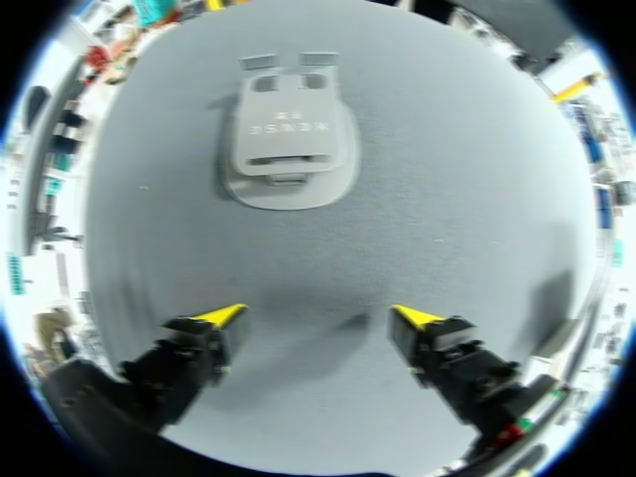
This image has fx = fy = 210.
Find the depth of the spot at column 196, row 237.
114 millimeters
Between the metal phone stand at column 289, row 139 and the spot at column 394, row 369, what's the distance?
161 millimeters
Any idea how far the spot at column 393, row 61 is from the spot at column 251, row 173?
153 millimeters
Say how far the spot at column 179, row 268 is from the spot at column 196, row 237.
25 millimeters
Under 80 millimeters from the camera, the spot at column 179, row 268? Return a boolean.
false
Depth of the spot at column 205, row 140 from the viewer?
115 millimeters
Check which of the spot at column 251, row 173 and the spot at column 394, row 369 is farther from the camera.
the spot at column 394, row 369
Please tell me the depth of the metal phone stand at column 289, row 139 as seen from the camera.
100 millimeters
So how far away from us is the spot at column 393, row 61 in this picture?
125 millimeters
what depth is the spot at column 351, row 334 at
118 millimeters
